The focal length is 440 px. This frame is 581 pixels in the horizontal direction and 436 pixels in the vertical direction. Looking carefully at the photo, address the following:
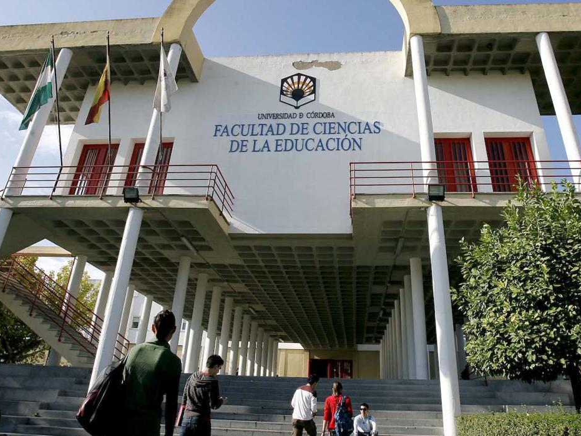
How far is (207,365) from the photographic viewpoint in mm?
5258

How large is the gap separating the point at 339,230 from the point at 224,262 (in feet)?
17.4

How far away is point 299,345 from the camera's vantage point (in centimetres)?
4096

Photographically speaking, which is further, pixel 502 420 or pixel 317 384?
pixel 317 384

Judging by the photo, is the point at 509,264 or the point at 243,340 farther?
the point at 243,340

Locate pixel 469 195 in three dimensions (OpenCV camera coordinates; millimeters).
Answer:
(4850, -599, 11519)

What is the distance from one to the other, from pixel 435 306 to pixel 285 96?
9.64 meters

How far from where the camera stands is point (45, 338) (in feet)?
50.2

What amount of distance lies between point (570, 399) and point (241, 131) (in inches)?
504

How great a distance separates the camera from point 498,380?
37.6 ft

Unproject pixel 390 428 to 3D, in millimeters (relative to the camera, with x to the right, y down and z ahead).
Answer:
(2143, 4506, 9213)

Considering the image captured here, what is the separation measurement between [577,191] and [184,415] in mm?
11608

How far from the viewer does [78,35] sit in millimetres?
15615

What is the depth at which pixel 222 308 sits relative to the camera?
26.7m

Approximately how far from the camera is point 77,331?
53.7 ft

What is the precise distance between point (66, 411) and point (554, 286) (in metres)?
10.9

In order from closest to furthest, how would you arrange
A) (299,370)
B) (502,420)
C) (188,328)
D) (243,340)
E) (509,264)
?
(502,420) → (509,264) → (188,328) → (243,340) → (299,370)

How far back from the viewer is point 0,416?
357 inches

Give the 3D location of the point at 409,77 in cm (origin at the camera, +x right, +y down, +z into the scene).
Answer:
(443, -521, 1591)

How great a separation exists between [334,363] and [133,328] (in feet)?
72.2

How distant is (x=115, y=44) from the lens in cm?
1532

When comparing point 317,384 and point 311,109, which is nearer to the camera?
point 317,384

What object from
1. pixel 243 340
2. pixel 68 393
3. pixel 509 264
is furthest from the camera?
pixel 243 340
